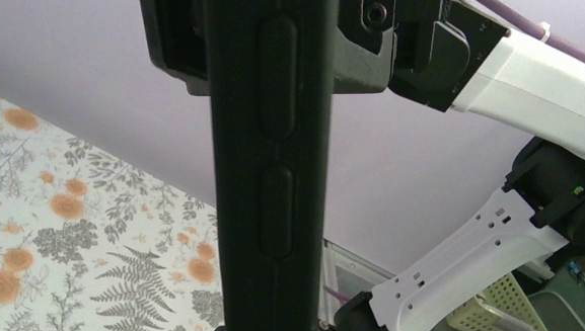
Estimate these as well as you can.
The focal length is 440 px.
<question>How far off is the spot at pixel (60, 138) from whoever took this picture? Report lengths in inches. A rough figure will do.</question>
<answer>about 25in</answer>
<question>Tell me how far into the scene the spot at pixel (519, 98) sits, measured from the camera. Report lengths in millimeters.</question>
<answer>about 291mm</answer>
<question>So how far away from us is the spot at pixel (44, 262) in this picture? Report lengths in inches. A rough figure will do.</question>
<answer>about 18in</answer>
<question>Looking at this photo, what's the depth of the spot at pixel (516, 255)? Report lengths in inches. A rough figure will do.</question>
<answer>about 16in</answer>
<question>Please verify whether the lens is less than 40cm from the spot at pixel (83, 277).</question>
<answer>no</answer>
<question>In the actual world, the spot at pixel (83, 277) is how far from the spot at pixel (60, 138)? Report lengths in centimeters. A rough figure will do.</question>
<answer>about 25cm</answer>
